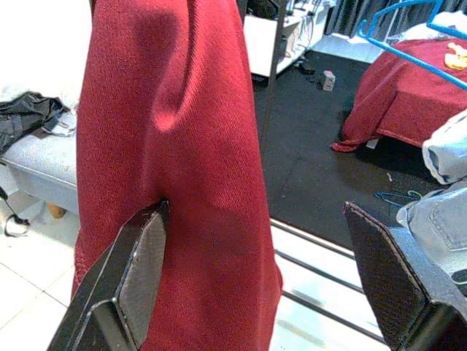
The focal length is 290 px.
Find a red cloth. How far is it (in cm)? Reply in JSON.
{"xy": [168, 124], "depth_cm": 9.1}
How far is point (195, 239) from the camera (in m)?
0.109
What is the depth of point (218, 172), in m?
0.094
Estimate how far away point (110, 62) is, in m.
0.090
